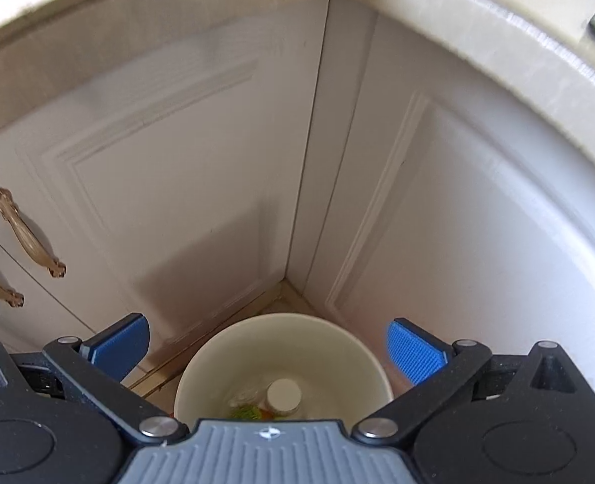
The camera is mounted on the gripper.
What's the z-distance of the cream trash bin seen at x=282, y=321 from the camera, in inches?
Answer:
16.8
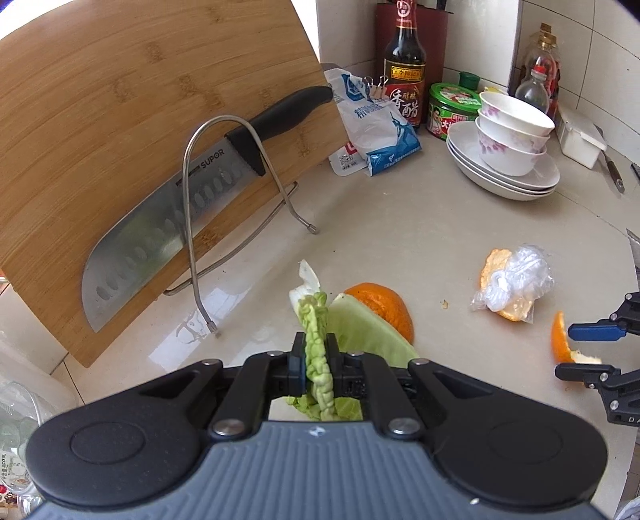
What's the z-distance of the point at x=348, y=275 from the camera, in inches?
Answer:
10.8
